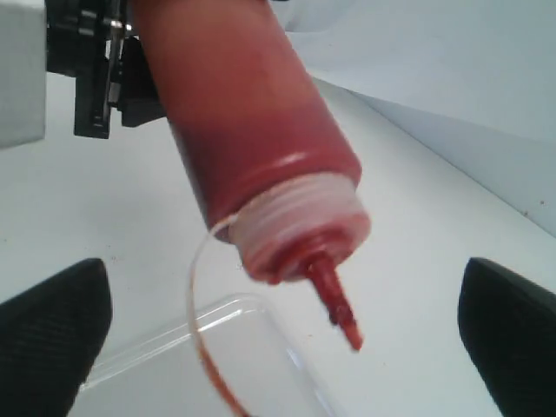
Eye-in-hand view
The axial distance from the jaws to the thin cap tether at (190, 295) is 27.5 centimeters.
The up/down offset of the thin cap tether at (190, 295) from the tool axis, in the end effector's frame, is 18.1 centimeters down.
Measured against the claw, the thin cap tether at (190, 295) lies left.
